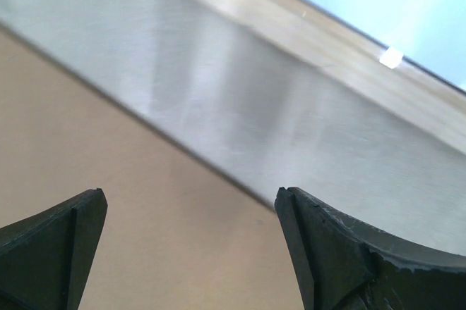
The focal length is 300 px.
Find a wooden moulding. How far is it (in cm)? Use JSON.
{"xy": [291, 24], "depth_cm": 14.4}
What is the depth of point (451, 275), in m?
0.049
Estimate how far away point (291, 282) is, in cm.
21.9
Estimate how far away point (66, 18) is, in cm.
16.9
